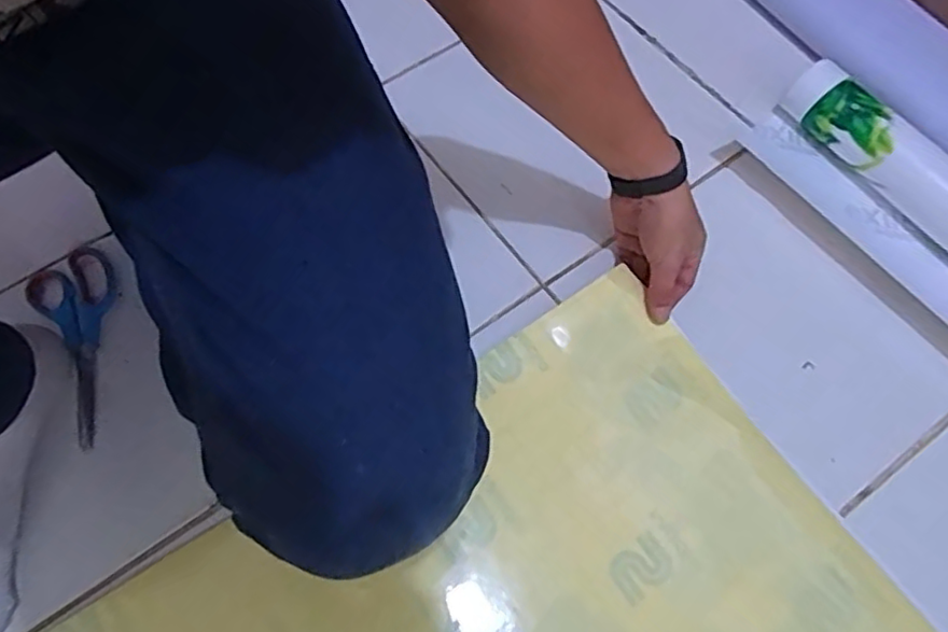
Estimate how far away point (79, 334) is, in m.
0.609
